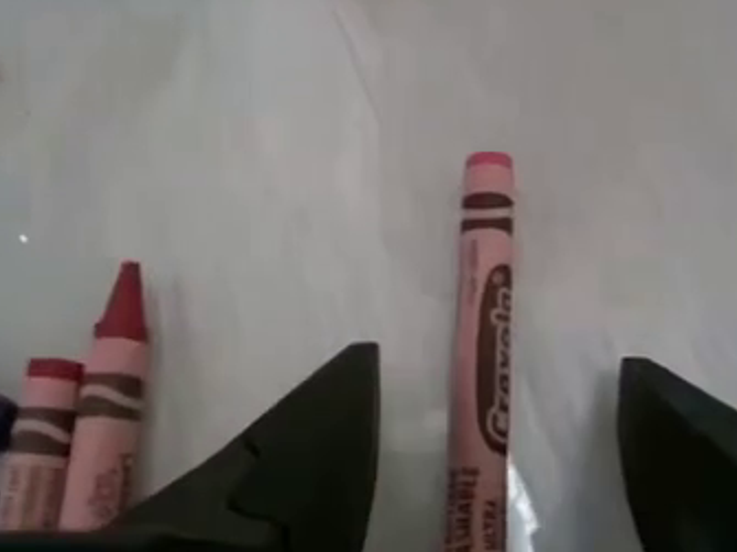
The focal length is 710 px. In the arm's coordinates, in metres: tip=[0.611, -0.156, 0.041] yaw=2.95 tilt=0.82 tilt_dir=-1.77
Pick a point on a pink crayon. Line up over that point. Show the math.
Pink crayon: pixel (478, 418)
Where the gripper would land: (492, 388)
Gap right in the picture ~ -0.002 m
Gap up in the picture ~ -0.006 m
Picture right, in the arm's axes = (cos(yaw), sin(yaw)) = (cos(2.95), sin(2.95)) = (-0.982, 0.190)
Picture up, in the arm's axes = (-sin(yaw), cos(yaw)) = (-0.190, -0.982)
Move = gap right * picture right + gap up * picture up = -0.002 * (-0.982, 0.190) + (-0.006) * (-0.190, -0.982) = (0.003, 0.006) m
Goal = tip + move = (0.611, -0.156) + (0.003, 0.006) = (0.614, -0.150) m
Length of the move = sqrt(0.003**2 + 0.006**2) = 0.007 m
Lined up already (within 0.02 m)? 0.007 < 0.02, so yes
